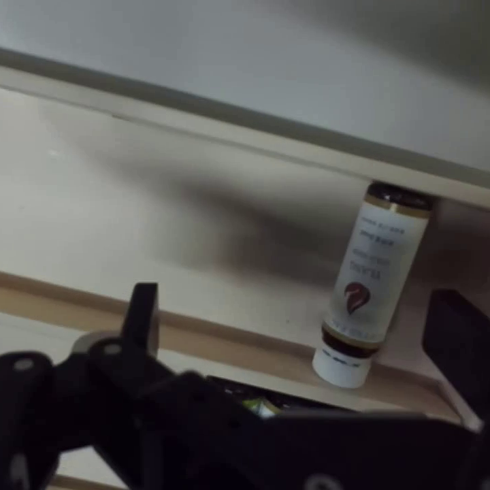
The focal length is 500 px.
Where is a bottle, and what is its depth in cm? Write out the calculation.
Pixel: (397, 209)
Edges: (331, 382), (403, 189)
Span in the image = sqrt((403 - 331)^2 + (382 - 189)^2) = 206 px
Actual span ≈ 8.1 cm
Depth = focal length * actual span / span in the image = 500 * 8.1 / 206 = 19.7 cm
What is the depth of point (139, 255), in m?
0.208
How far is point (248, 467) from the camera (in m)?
0.073
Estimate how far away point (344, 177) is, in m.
0.196
